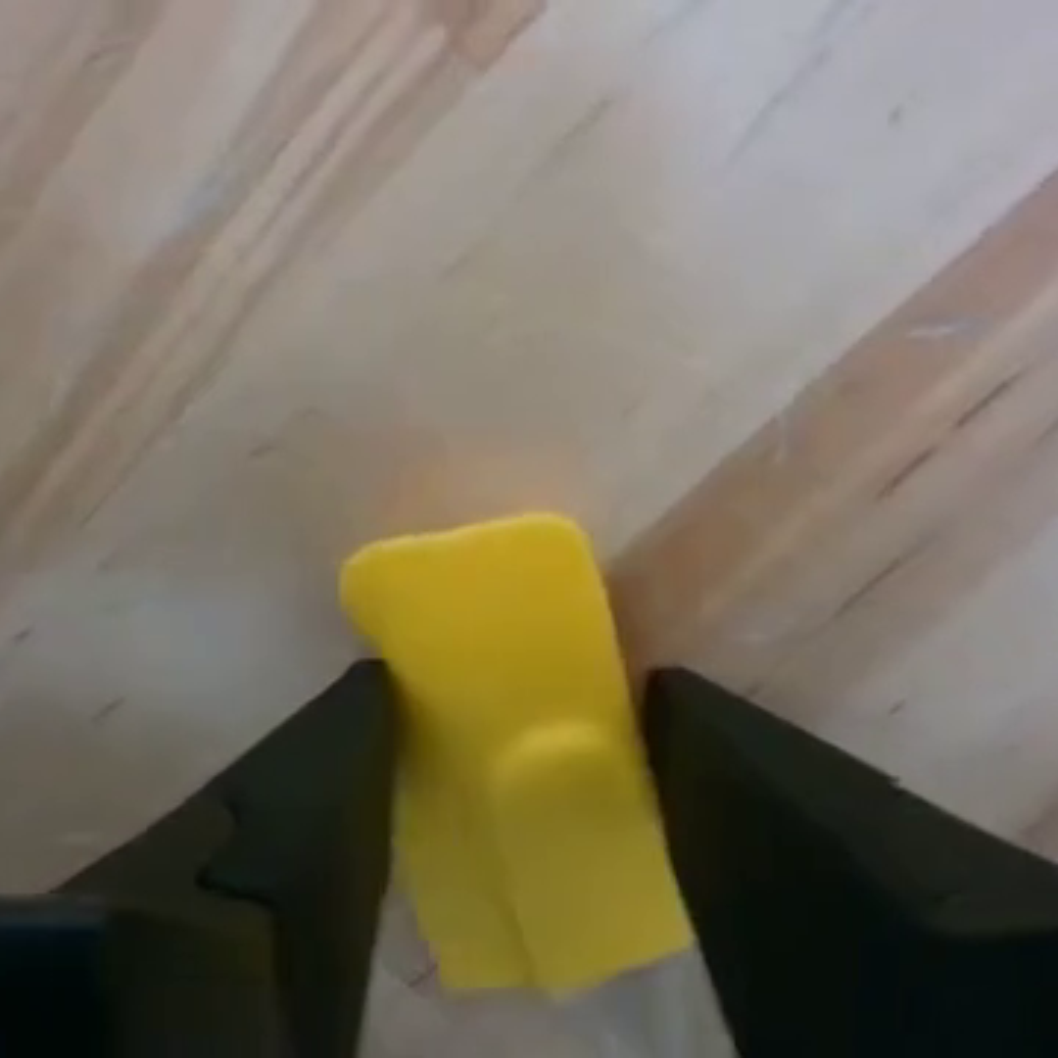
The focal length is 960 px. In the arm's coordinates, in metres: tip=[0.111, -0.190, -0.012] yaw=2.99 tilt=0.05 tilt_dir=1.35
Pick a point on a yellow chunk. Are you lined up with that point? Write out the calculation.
Yellow chunk: at (489, 692)
Spot straight below the gripper: (525, 704)
Error right in the image ≈ -0.005 m
Error up in the image ≈ 0.008 m
Image right, in the arm's axes = (cos(yaw), sin(yaw)) = (cos(2.99), sin(2.99)) = (-0.989, 0.151)
Image up, in the arm's axes = (-sin(yaw), cos(yaw)) = (-0.151, -0.989)
Move = error right * image right + error up * image up = -0.005 * (-0.989, 0.151) + 0.008 * (-0.151, -0.989) = (0.004, -0.009) m
Goal = tip + move = (0.111, -0.190) + (0.004, -0.009) = (0.115, -0.199) m
Length of the move = sqrt(0.004^2 + (-0.009)^2) = 0.010 m
Lined up (within 0.02 m)? 0.010 < 0.02, so yes
